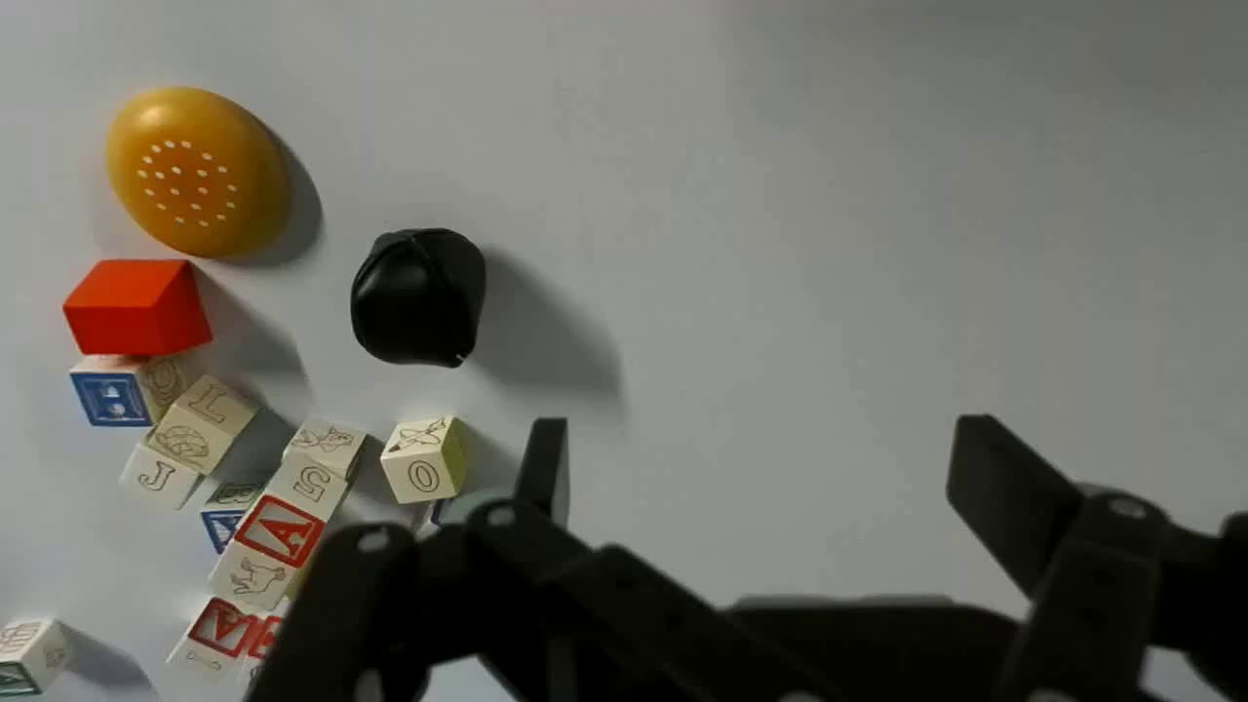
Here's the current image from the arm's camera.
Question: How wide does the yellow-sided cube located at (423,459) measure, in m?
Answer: 0.039 m

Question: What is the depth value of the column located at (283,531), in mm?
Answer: 347 mm

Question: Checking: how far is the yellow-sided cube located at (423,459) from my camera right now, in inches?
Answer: 13.4 in

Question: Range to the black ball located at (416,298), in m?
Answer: 0.283 m

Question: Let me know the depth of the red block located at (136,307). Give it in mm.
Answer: 298 mm

